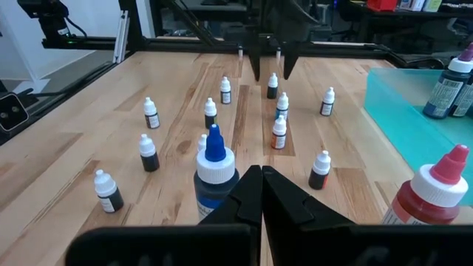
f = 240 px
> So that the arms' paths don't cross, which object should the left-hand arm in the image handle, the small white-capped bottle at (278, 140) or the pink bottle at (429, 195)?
the small white-capped bottle
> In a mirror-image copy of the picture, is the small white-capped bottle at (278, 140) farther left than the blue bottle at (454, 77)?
no
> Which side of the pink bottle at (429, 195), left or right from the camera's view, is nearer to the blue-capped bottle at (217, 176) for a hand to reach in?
left
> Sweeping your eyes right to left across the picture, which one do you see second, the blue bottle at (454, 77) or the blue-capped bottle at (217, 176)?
the blue-capped bottle
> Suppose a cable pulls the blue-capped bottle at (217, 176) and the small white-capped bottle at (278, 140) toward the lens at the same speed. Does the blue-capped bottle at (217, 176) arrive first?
yes
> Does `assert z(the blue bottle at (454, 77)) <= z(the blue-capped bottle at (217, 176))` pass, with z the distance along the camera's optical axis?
no
